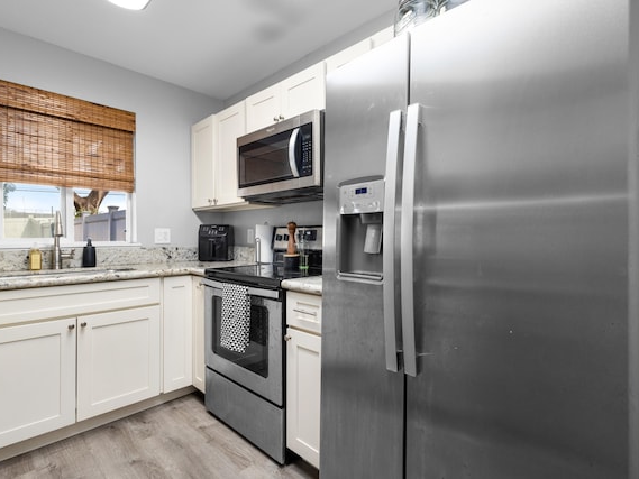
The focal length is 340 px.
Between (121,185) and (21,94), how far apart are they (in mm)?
795

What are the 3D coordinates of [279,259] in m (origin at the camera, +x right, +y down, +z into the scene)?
(-0.30, 0.15, 2.43)

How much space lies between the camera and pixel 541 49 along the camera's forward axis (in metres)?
0.78

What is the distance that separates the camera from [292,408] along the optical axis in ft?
5.16

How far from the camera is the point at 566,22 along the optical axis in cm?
76

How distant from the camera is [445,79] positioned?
0.94 meters

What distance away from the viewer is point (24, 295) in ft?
5.44

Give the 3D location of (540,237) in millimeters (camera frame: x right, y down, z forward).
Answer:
(501, -5, 781)

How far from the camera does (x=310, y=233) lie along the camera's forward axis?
7.33 ft

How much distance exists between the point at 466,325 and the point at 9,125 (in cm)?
281

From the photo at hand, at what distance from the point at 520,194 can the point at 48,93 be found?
285 cm

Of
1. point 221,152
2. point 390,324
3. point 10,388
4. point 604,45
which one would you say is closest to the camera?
point 604,45

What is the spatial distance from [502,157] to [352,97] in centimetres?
58

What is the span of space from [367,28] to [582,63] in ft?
5.50

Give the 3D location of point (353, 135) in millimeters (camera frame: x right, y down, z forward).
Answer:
(116, -365, 1180)

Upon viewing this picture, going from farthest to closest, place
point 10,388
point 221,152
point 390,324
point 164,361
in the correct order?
point 221,152 > point 164,361 > point 10,388 > point 390,324

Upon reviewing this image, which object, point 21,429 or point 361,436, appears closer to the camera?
point 361,436

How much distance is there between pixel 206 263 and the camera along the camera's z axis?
272 centimetres

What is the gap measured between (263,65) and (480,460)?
2.70 m

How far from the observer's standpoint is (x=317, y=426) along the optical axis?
1.49 metres

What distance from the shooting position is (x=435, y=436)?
0.95 meters

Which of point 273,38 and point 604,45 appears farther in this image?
point 273,38

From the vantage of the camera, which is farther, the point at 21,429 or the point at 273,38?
the point at 273,38
